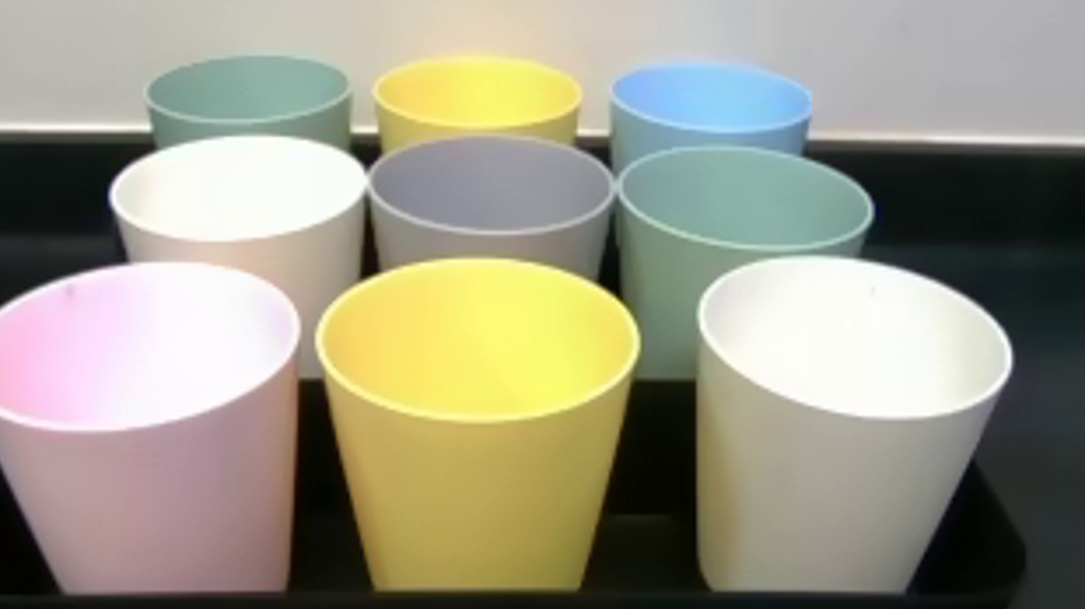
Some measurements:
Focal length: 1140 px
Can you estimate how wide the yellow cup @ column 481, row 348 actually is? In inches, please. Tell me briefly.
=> 2.5 inches, roughly.
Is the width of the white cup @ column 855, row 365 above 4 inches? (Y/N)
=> N
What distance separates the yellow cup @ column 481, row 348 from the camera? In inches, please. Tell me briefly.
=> 11.6 inches, roughly.
